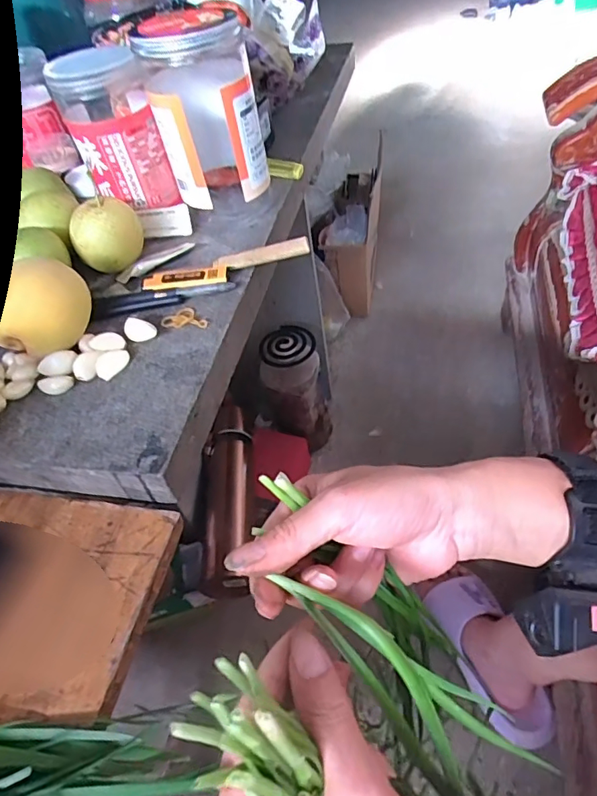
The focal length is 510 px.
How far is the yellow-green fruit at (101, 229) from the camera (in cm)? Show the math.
Edges: (98, 192), (98, 272)
Actual size ≈ 7.5 cm
Size in pixels = 272 - 192 = 80 px
Distance = focal length × actual size / size in pixels = 510 × 7.5 / 80 = 47.8 cm
